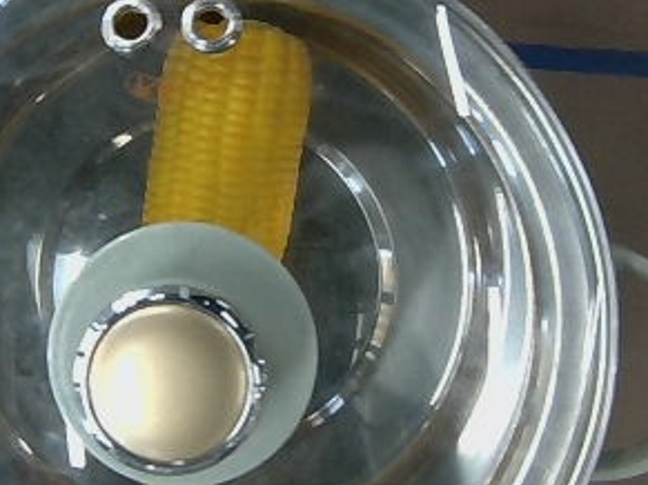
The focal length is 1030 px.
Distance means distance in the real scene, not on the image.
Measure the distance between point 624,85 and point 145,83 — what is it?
0.654 ft

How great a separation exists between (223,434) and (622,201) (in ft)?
0.814

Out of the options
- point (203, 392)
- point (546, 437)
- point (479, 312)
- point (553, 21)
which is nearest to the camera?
point (203, 392)

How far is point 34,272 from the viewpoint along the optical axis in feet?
1.217

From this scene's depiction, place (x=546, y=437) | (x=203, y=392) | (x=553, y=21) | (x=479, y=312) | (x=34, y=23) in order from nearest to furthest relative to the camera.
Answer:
(x=203, y=392) < (x=34, y=23) < (x=546, y=437) < (x=479, y=312) < (x=553, y=21)

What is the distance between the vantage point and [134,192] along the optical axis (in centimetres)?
38.2

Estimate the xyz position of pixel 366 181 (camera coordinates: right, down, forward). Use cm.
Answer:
(1.6, -2.3, 38.3)

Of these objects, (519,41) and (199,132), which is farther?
(519,41)

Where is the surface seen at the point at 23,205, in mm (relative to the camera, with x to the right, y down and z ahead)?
(-106, -13, 359)

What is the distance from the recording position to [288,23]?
0.325 metres

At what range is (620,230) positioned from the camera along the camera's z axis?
434 millimetres

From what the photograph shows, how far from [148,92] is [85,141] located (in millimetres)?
32

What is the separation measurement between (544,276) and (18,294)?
18.3 centimetres

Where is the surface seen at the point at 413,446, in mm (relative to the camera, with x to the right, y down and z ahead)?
(30, 69, 357)

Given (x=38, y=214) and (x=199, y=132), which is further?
(x=38, y=214)

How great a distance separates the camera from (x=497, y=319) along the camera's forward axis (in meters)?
0.340

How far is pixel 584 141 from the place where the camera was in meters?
0.428

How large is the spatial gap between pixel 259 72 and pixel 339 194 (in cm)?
7.7

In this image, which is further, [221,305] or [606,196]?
[606,196]

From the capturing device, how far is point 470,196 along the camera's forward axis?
340 millimetres

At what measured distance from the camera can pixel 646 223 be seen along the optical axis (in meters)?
0.433

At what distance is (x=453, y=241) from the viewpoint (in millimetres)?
362
